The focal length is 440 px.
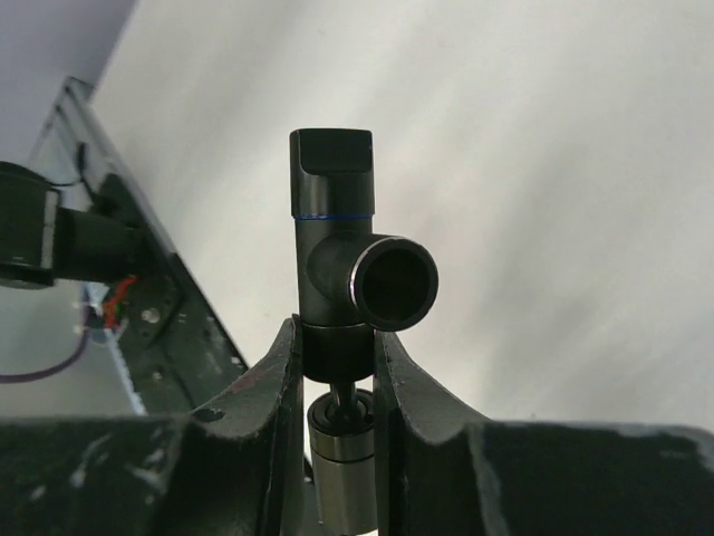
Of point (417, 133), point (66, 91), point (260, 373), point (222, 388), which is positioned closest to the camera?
point (260, 373)

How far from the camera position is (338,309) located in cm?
12.3

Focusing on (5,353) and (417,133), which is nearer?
(417,133)

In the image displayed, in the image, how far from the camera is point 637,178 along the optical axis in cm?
19.8

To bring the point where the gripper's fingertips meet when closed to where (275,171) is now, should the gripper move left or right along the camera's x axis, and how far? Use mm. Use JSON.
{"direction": "left", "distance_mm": 59}

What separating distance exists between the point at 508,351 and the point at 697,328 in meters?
0.080

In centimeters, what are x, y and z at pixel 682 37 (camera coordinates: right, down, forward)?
(14.6, -10.5, 19.5)

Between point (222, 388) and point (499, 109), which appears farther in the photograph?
point (222, 388)

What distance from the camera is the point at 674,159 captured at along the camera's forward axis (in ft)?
0.627

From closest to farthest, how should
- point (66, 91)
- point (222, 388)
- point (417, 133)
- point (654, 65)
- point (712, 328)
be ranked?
point (712, 328), point (654, 65), point (417, 133), point (222, 388), point (66, 91)

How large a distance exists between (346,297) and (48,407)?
54.6 cm

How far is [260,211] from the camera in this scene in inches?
13.24

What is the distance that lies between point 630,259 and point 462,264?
0.080m

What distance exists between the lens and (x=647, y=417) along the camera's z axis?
0.188m

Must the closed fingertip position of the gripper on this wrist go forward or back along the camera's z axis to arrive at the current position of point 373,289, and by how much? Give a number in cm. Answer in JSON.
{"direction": "back", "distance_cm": 3.7}

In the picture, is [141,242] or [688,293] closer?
[688,293]

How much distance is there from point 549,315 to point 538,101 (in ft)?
0.366

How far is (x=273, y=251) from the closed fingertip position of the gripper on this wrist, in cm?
18.7

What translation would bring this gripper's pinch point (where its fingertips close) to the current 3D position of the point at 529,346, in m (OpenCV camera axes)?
(0.090, 0.017, 0.069)

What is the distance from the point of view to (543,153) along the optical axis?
0.732ft

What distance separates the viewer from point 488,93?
24.3cm

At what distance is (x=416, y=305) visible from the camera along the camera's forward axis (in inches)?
4.08

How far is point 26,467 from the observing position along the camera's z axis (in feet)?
0.105

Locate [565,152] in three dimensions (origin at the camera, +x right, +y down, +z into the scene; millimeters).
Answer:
(104, -60, 217)

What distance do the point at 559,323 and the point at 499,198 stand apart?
72 mm

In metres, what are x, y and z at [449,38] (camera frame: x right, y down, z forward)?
(0.055, -0.140, 0.261)

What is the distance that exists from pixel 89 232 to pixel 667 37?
0.416 meters
